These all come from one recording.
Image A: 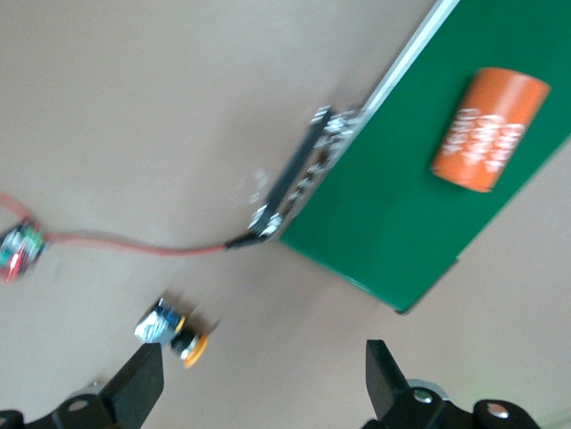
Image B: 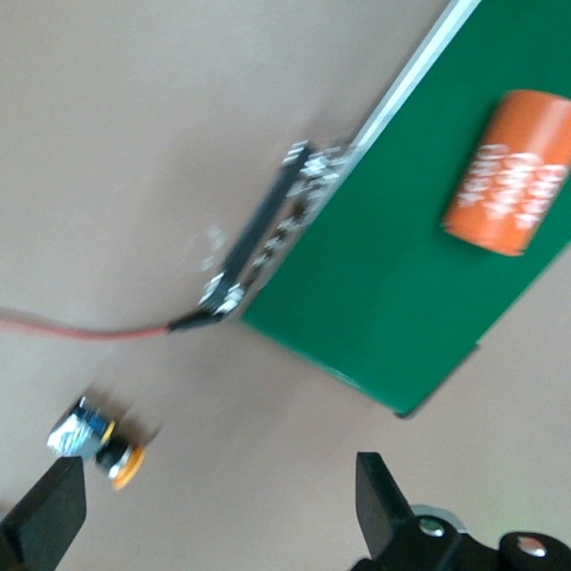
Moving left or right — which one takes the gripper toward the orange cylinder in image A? right
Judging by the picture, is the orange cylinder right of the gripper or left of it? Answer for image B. right
